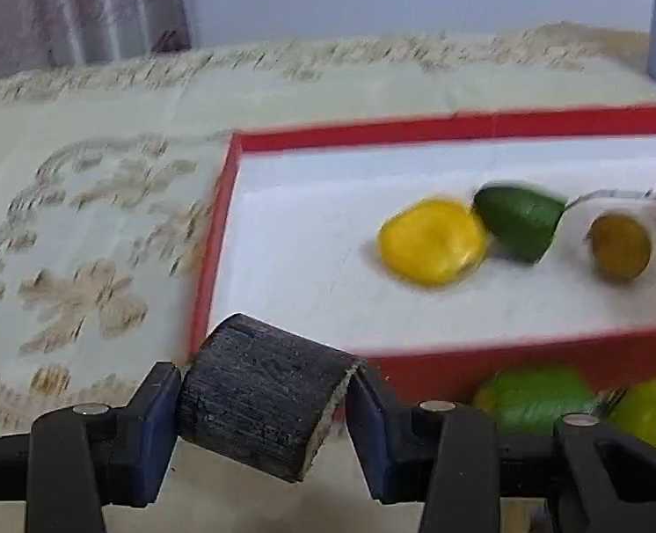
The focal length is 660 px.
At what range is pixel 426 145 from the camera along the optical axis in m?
0.37

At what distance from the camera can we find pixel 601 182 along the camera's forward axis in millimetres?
358

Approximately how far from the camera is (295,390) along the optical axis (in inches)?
5.29

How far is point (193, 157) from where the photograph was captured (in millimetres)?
420

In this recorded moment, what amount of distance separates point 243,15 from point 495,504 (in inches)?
53.89

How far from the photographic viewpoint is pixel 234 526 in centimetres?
19.2

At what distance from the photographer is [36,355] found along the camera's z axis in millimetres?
261

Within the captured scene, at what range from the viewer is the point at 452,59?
577 millimetres

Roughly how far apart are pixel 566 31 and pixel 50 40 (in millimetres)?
914

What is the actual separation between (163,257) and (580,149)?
24.9 cm

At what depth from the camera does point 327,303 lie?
282 mm

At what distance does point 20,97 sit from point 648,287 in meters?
0.55

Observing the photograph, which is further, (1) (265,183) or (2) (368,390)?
(1) (265,183)

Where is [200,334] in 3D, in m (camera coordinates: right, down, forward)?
(-0.044, 0.024, 0.227)

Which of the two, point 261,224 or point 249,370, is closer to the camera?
point 249,370

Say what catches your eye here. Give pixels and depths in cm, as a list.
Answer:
- yellow fruit (433, 242): 27.9 cm
- red tray (578, 339): 20.4 cm

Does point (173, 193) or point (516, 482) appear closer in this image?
point (516, 482)

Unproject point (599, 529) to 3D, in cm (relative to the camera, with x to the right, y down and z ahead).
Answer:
(3.2, 3.1, 6.7)
